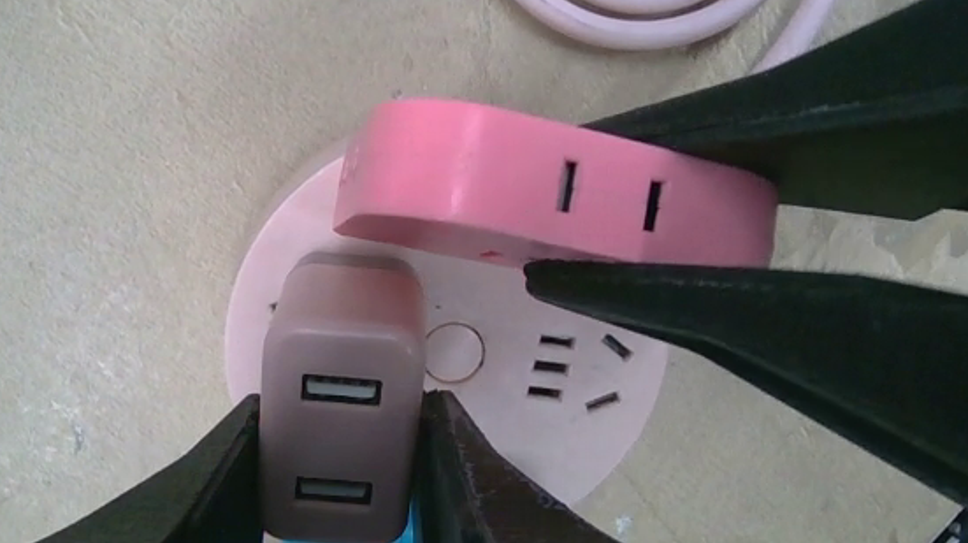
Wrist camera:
Input: In this image, is the small dusky-pink square plug narrower than 0.05m?
Output: Yep
Input: The small dusky-pink square plug length? In m, please. Leave out the unit.
Output: 0.053
